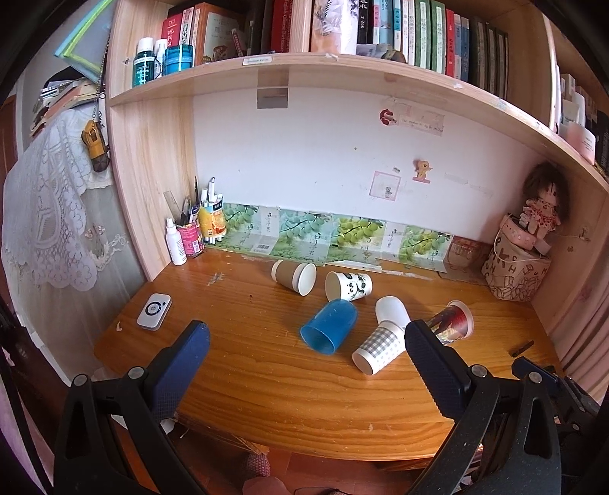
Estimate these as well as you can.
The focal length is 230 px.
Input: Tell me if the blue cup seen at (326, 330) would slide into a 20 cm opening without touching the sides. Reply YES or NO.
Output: YES
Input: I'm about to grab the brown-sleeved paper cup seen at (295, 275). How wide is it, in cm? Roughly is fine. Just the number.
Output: 6
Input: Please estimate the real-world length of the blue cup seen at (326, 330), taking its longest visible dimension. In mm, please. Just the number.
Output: 113
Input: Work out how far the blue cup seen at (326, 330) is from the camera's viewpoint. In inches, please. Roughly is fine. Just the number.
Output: 15
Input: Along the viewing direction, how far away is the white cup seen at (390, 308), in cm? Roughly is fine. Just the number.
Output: 42
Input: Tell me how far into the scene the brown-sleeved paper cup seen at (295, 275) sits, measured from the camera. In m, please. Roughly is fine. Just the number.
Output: 0.49
